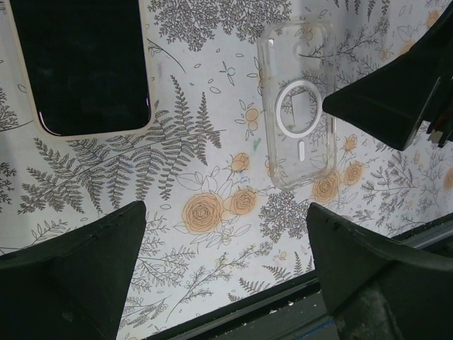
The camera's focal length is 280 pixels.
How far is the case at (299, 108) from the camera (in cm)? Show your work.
Real span ≈ 15.8 cm
Endpoints: (294, 20), (305, 184)
Apparent span = √((305 − 294)² + (184 − 20)²) = 164 px
Depth = focal length × real span / apparent span = 280 × 15.8 / 164 = 27.0 cm
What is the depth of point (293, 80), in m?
0.26
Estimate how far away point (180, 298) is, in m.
0.27
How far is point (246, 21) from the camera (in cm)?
22.3
